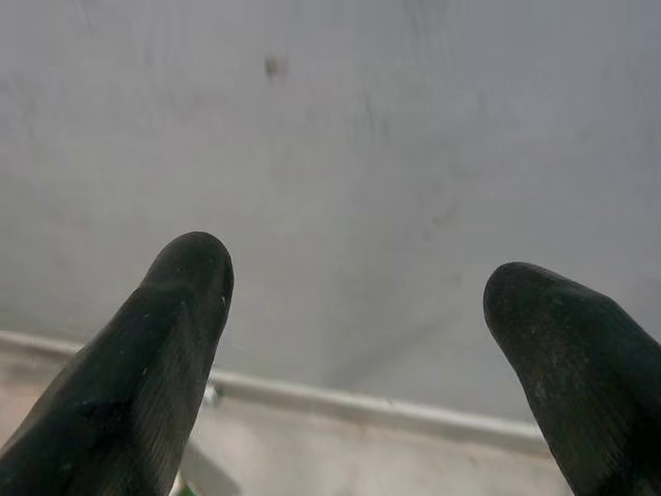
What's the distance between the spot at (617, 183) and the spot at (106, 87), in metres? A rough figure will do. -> 0.40 metres
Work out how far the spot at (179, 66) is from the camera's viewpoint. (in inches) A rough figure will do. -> 12 inches
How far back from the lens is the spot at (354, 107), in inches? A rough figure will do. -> 12 inches
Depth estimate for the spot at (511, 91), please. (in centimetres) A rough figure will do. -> 28 centimetres
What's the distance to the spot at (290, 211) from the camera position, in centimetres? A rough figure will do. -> 40 centimetres
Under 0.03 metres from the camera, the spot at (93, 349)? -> No
